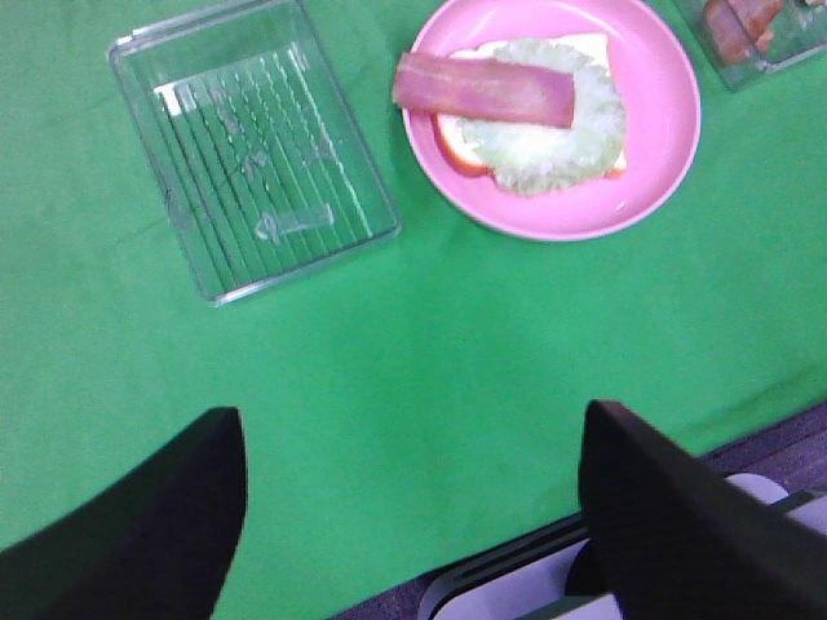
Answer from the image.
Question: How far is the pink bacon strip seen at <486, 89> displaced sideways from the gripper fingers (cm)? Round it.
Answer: right 6

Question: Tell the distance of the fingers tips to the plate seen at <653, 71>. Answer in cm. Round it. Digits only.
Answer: 44

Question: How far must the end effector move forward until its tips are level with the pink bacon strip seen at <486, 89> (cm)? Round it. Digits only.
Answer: 36

